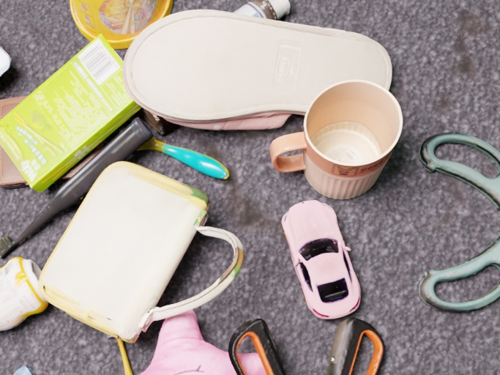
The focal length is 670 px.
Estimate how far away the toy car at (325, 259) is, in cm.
65.7
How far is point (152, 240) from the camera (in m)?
0.622
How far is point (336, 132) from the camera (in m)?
0.603
